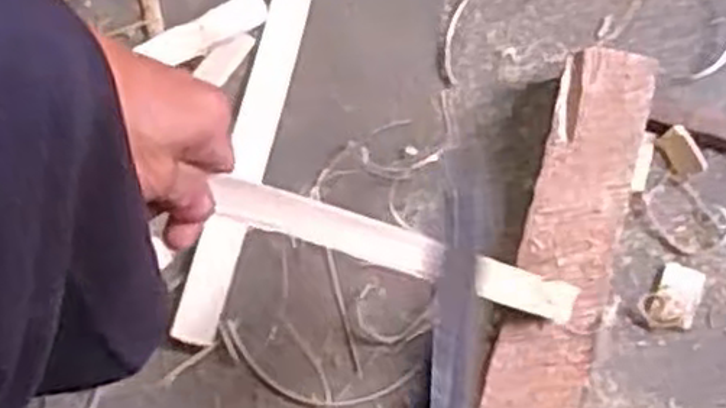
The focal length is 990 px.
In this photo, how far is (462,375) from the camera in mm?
501

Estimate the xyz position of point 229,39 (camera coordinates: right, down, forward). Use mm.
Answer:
(-89, -110, 673)

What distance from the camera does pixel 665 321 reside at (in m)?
0.594

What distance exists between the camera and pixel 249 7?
0.679 meters

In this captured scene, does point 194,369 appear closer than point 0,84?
No

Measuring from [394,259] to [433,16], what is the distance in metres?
0.245

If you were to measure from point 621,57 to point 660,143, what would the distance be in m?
0.066

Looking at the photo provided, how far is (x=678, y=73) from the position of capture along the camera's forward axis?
65.4cm

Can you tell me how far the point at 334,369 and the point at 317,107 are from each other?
0.573 ft

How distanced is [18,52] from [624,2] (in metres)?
0.514

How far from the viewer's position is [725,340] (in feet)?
1.940

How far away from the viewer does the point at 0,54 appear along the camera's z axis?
24.0cm

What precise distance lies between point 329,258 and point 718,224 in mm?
246

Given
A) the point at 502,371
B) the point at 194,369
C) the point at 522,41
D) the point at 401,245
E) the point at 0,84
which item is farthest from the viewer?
the point at 522,41

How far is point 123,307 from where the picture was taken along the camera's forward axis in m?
0.391

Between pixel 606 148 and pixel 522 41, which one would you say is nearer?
pixel 606 148

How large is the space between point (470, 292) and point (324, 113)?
19.5cm

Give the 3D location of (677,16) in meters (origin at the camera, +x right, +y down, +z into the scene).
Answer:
(0.219, -0.130, 0.670)

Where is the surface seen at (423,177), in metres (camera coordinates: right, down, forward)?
(0.039, -0.017, 0.634)

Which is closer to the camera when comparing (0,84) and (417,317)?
(0,84)

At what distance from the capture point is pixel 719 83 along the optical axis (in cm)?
64.4

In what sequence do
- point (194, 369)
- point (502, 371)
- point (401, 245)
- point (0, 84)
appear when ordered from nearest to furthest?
point (0, 84), point (401, 245), point (502, 371), point (194, 369)

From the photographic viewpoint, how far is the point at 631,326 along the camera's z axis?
596 millimetres
